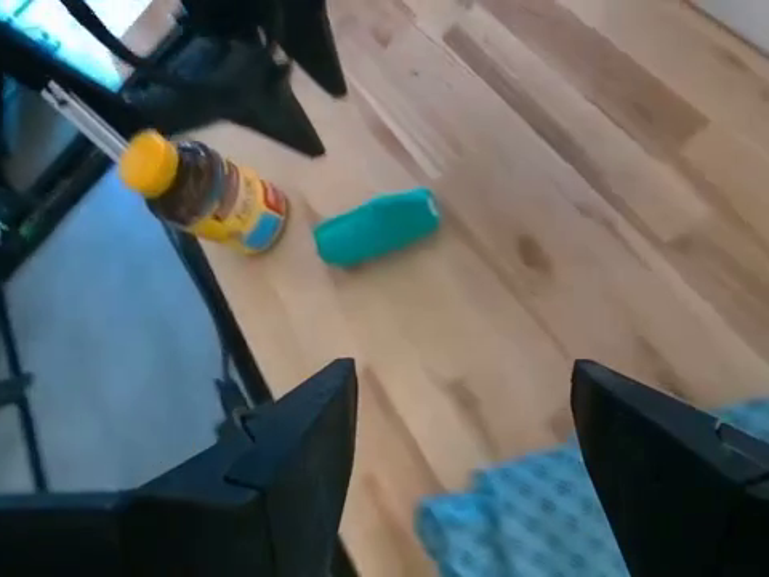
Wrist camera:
[request] Estimate the yellow-labelled bottle's real width, not how big it looks in the image.
[reply] approx. 6.7 cm
[request] how long is the yellow-labelled bottle actually, not in the image
[reply] approx. 14.3 cm
